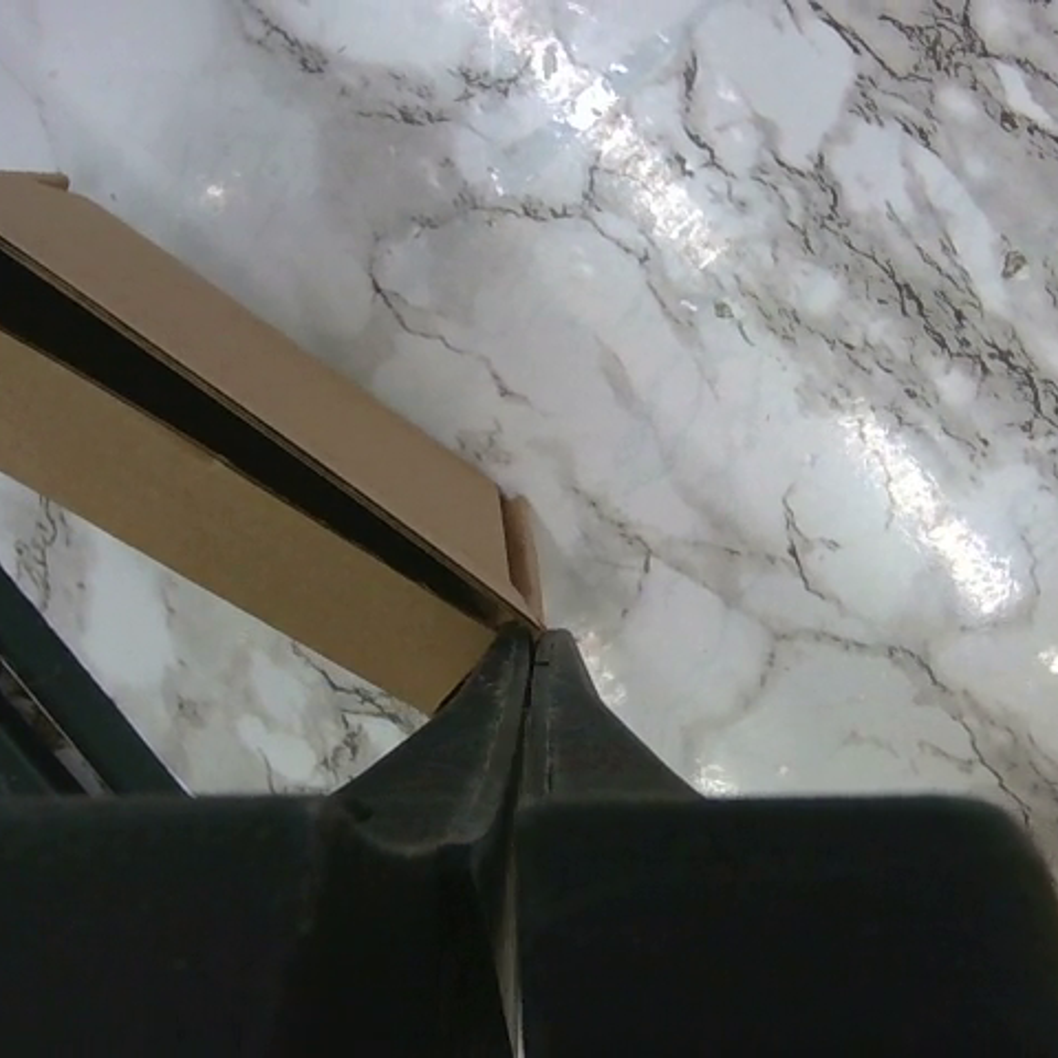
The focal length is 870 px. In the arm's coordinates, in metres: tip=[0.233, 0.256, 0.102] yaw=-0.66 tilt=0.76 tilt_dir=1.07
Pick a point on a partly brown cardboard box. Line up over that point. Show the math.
Partly brown cardboard box: at (40, 336)
Where the gripper would land: (596, 566)
Offset right in the image: about -0.072 m
Offset up in the image: about 0.053 m
Image right, in the arm's axes = (cos(yaw), sin(yaw)) = (cos(-0.66), sin(-0.66)) = (0.790, -0.613)
Image up, in the arm's axes = (-sin(yaw), cos(yaw)) = (0.613, 0.790)
Move = offset right * image right + offset up * image up = -0.072 * (0.790, -0.613) + 0.053 * (0.613, 0.790) = (-0.024, 0.086) m
Target = tip + move = (0.233, 0.256) + (-0.024, 0.086) = (0.209, 0.342) m
Distance to move = sqrt((-0.024)^2 + 0.086^2) = 0.089 m
Lined up already (within 0.02 m)? 0.089 >= 0.02, so no
